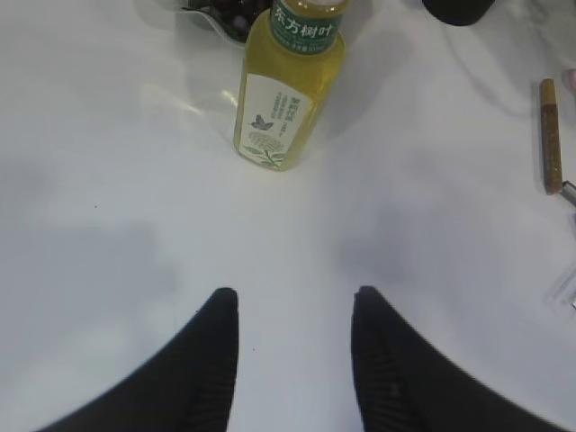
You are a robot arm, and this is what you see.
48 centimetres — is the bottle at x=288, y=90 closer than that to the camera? Yes
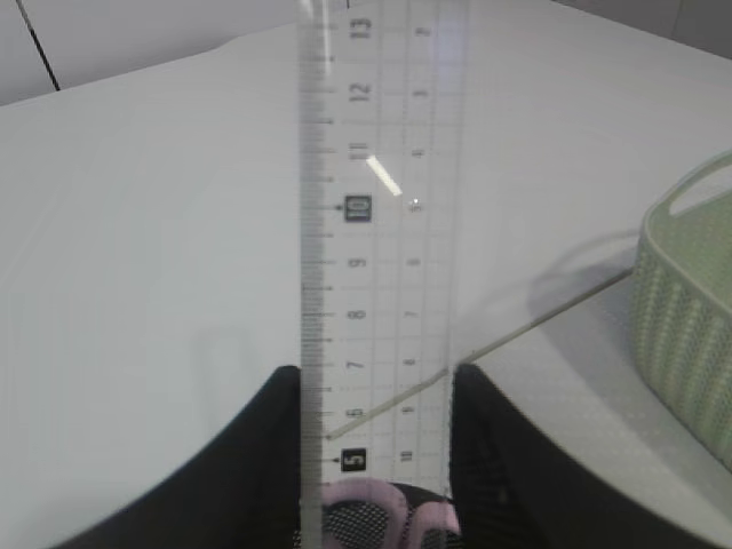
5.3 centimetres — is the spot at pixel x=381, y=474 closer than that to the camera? No
